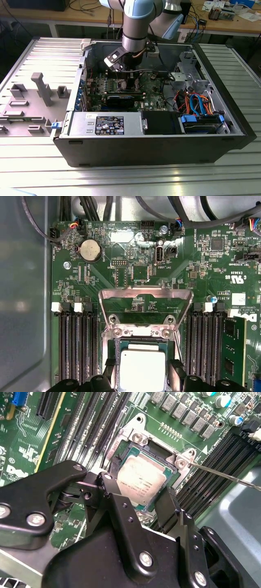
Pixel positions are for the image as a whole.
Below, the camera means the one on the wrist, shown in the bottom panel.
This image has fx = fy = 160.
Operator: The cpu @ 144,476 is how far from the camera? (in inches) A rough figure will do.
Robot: 6 in.
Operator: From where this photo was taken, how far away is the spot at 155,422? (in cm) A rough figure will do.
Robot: 13 cm.
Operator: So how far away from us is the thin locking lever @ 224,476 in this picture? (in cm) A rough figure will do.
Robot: 11 cm.
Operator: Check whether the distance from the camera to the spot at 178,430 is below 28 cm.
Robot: Yep.
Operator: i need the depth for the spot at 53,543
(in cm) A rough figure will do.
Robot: 20 cm.
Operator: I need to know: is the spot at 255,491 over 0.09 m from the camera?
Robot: Yep.
